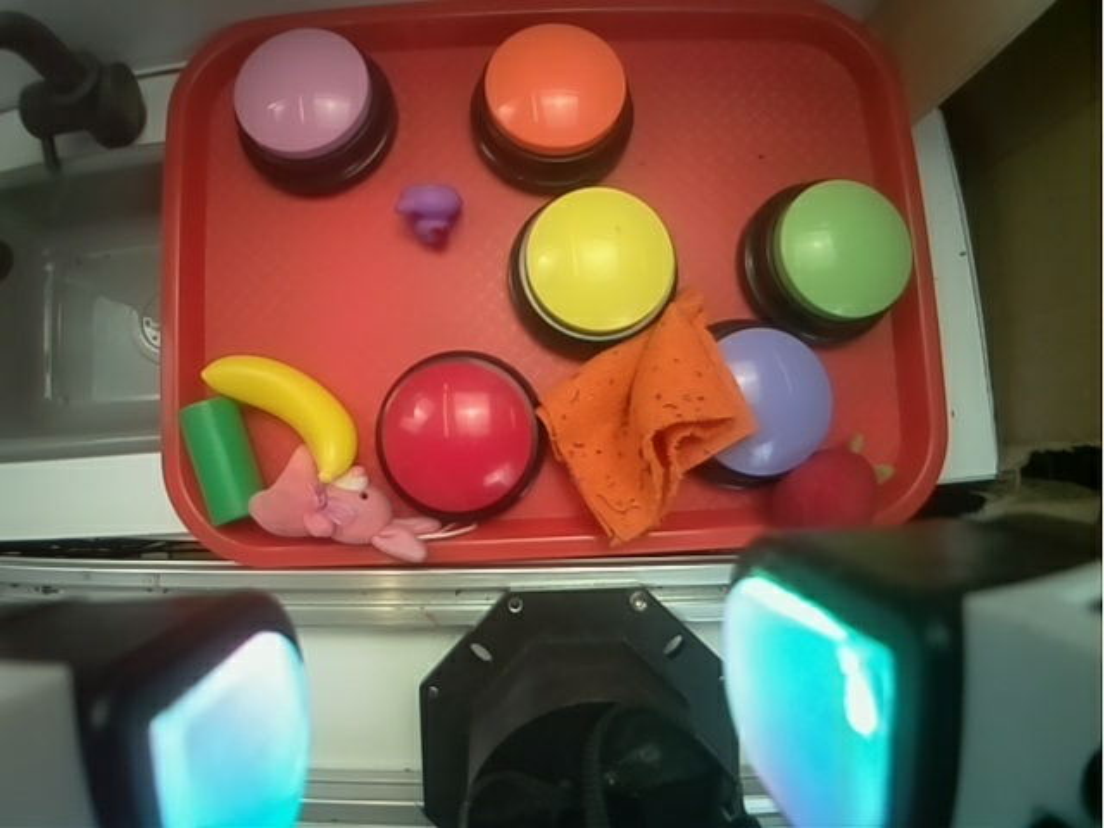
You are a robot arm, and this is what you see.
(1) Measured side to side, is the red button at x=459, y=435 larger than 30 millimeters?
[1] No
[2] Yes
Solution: [2] Yes
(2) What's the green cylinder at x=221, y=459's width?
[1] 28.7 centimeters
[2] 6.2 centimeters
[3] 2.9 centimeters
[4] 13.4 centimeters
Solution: [3] 2.9 centimeters
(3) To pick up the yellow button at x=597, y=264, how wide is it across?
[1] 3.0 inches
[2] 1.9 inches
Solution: [1] 3.0 inches
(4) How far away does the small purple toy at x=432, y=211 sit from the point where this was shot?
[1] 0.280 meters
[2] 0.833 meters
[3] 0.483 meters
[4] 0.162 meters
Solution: [1] 0.280 meters
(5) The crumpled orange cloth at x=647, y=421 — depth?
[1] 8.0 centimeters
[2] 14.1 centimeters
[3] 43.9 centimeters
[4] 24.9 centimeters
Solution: [4] 24.9 centimeters
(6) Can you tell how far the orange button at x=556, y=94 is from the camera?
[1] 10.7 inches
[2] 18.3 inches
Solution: [1] 10.7 inches
